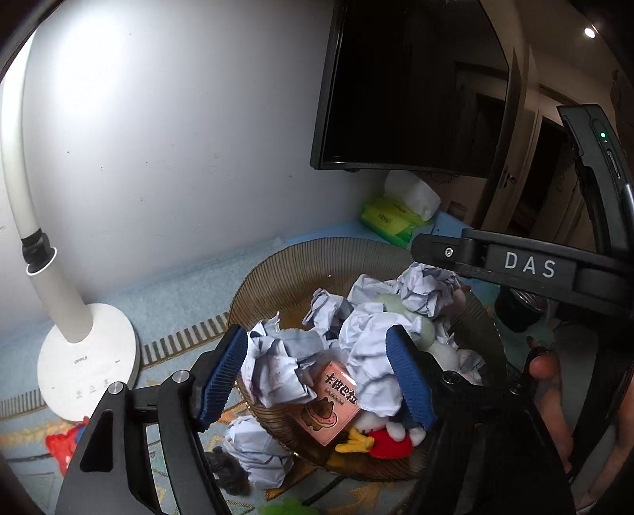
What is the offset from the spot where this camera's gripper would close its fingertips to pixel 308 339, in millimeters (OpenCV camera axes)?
(-4, 14, 24)

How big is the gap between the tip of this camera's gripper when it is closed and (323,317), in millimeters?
91

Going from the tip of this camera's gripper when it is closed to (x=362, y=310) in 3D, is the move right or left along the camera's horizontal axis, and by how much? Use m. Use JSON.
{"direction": "right", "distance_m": 0.038}

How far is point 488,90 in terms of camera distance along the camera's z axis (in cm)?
40.5

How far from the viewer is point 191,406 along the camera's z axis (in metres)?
0.062

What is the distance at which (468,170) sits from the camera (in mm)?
552

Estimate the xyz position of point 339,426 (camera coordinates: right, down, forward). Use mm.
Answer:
(18, 113, 142)

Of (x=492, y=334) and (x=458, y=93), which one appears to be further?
(x=458, y=93)

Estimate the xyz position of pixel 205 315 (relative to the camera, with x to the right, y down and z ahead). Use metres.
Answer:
(-0.127, 0.060, 0.261)

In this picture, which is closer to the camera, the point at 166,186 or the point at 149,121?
the point at 149,121

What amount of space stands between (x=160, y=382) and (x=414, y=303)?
24.5cm

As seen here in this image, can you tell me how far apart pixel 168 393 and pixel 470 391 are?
4.02 inches

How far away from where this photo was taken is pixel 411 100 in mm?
262

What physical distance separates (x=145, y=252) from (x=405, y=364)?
0.309 m

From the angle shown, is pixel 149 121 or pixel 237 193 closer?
pixel 149 121

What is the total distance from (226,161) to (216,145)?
27 millimetres

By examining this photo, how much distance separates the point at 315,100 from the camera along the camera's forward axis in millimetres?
298

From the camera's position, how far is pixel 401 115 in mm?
269

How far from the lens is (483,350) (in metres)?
0.200

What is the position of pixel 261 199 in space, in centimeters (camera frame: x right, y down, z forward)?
(-7.7, -9.5, 34.2)

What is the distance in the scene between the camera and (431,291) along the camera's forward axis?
6.86 inches

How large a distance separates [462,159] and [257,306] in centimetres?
57.6

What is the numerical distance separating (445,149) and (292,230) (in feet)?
1.132

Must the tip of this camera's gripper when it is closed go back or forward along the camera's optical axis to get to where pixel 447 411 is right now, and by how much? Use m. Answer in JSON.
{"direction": "back", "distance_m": 0.074}

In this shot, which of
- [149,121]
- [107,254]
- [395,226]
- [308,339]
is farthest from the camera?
[395,226]

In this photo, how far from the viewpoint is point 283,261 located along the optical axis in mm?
257

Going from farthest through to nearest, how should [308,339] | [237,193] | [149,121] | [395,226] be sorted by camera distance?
[395,226] > [237,193] > [149,121] > [308,339]
